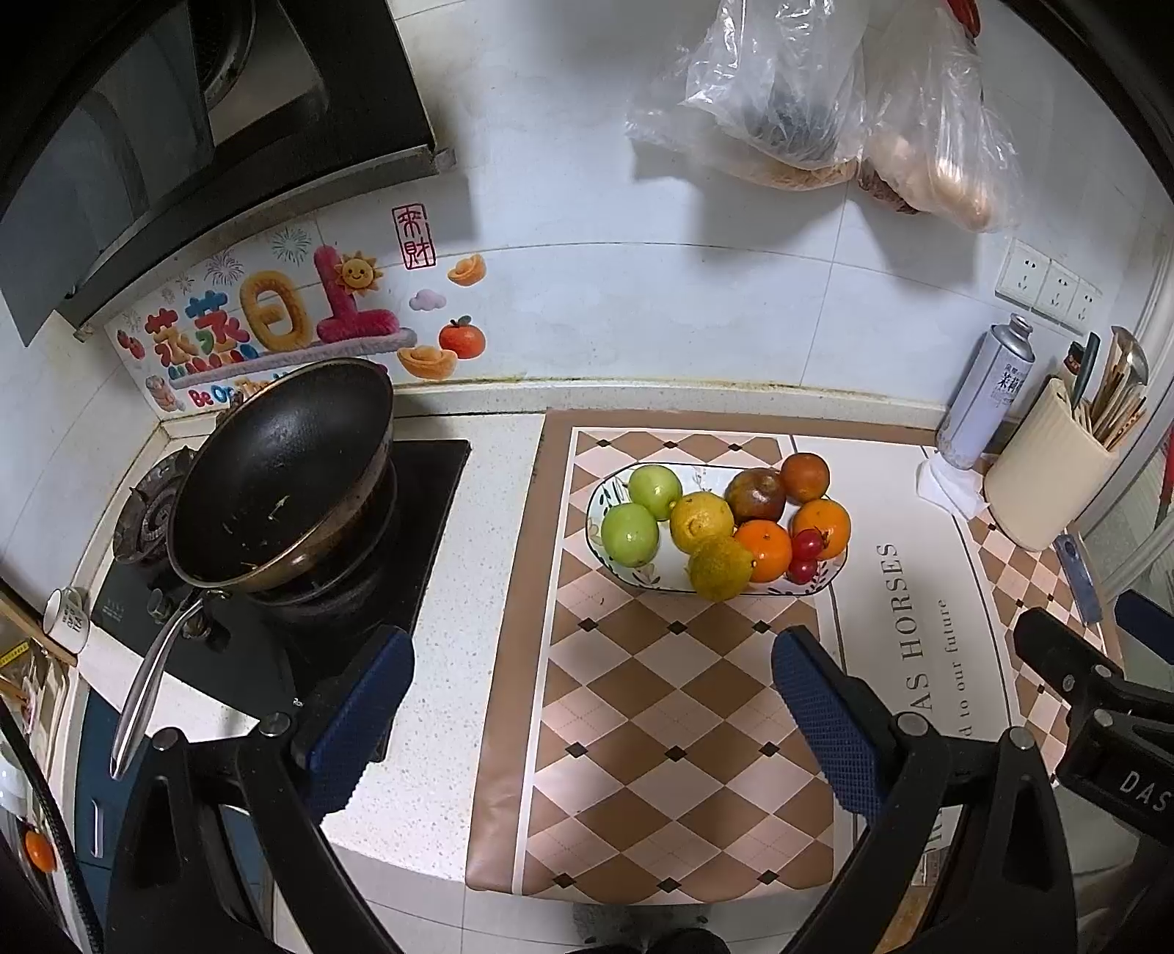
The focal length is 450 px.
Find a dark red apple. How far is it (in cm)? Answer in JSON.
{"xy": [756, 495], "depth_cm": 42.0}
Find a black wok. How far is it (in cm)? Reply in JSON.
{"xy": [282, 478], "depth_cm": 46.6}
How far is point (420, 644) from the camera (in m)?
0.403
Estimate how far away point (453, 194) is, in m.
0.378
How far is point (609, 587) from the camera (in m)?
0.434
